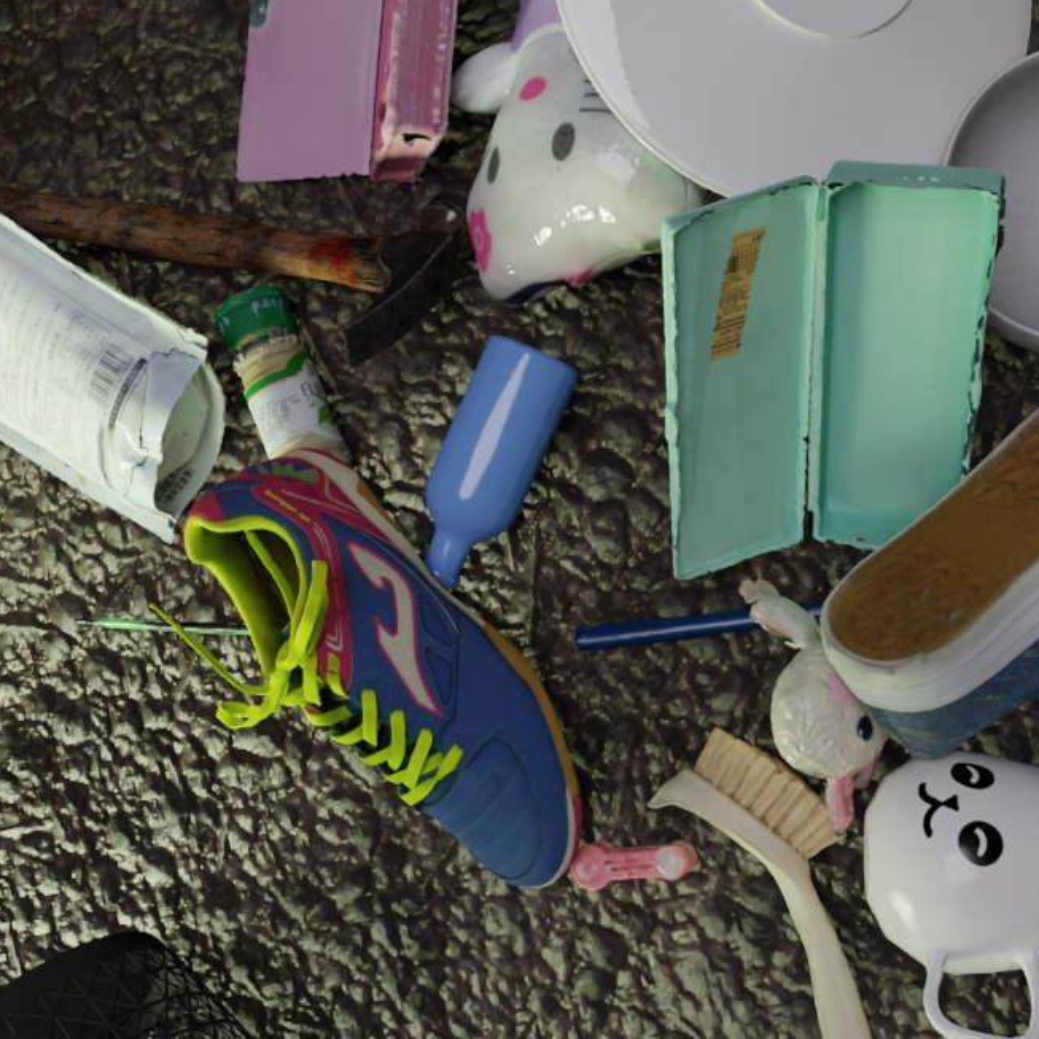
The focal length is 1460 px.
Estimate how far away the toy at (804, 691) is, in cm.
62.8
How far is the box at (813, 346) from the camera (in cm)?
60.4
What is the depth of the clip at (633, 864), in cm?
68.5
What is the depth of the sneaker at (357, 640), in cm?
67.8
